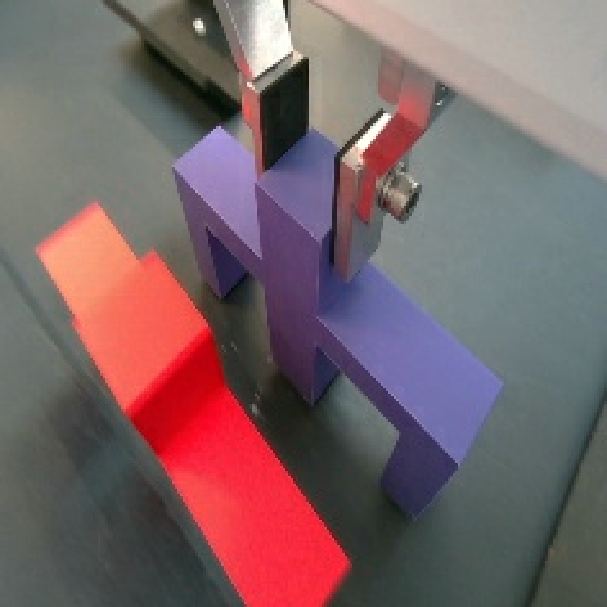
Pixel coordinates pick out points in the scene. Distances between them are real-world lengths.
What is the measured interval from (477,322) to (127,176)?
0.243m

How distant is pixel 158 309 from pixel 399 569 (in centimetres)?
14.4

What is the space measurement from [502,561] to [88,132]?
0.333 meters

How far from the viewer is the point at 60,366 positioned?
0.203m

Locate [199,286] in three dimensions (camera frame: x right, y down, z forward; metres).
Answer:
(-0.064, -0.008, 0.245)

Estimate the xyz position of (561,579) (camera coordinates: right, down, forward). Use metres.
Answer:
(0.112, 0.090, 0.175)

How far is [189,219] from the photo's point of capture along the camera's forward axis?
0.744 ft

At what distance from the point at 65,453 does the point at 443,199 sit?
0.822 ft

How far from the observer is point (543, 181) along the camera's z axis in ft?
0.944

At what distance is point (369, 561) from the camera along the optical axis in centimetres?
18.8

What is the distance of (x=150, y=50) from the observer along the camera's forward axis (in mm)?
336

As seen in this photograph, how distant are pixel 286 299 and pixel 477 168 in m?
0.188

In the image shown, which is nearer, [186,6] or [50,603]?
[50,603]

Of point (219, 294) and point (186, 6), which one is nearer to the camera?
point (219, 294)

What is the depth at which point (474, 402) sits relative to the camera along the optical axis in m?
0.149

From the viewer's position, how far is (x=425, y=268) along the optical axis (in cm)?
25.5

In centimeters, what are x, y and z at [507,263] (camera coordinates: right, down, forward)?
(13.0, -1.9, 25.8)

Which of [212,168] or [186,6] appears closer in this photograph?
[212,168]

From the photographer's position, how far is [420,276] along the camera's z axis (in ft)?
0.827

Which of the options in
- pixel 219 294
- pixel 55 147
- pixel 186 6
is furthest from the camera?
pixel 186 6

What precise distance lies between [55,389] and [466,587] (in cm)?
20.9

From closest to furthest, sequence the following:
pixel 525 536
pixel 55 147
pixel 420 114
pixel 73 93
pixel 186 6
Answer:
pixel 420 114
pixel 525 536
pixel 55 147
pixel 73 93
pixel 186 6

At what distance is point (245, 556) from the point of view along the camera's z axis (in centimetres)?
12.5
